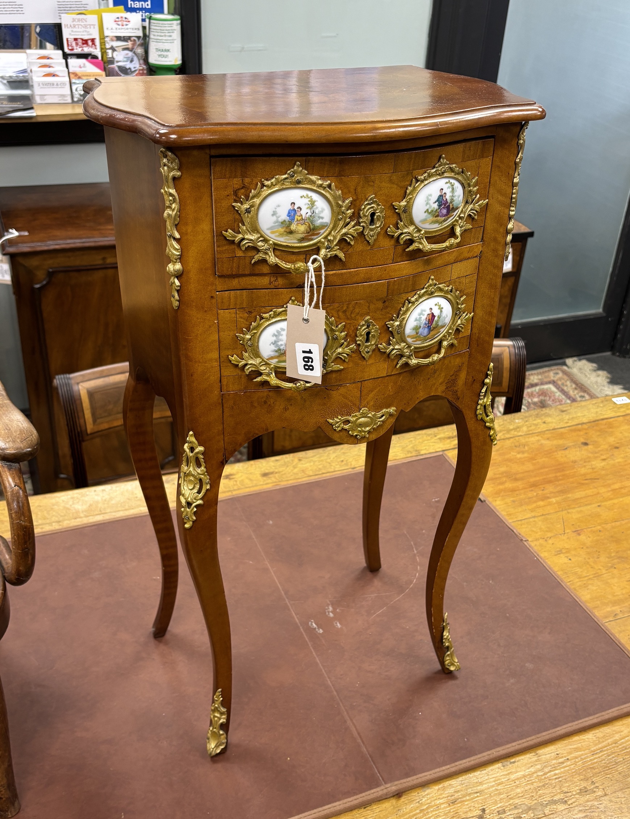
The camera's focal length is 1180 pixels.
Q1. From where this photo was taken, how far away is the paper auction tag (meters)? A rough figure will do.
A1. Close to 1.2 metres.

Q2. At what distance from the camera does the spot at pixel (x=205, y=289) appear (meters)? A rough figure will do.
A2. The depth is 1.2 metres.

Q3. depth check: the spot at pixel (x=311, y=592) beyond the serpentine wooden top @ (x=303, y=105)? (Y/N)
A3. Y

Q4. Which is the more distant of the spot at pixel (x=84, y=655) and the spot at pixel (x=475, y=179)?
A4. The spot at pixel (x=84, y=655).

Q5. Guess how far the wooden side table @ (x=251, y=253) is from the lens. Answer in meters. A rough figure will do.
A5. 1.2 metres from the camera.

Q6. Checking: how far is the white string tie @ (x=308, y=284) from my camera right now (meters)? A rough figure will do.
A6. Its depth is about 1.2 metres.

